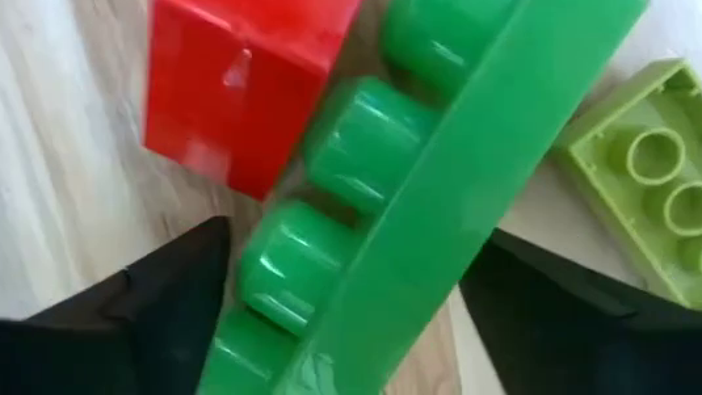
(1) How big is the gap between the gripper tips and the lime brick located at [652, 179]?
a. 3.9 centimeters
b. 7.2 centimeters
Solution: b. 7.2 centimeters
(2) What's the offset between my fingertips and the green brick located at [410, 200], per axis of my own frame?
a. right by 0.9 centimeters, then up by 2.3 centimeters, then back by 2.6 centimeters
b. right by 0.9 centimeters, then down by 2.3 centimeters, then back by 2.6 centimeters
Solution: a. right by 0.9 centimeters, then up by 2.3 centimeters, then back by 2.6 centimeters
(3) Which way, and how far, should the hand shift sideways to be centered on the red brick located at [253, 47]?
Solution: Left by 1.8 centimeters
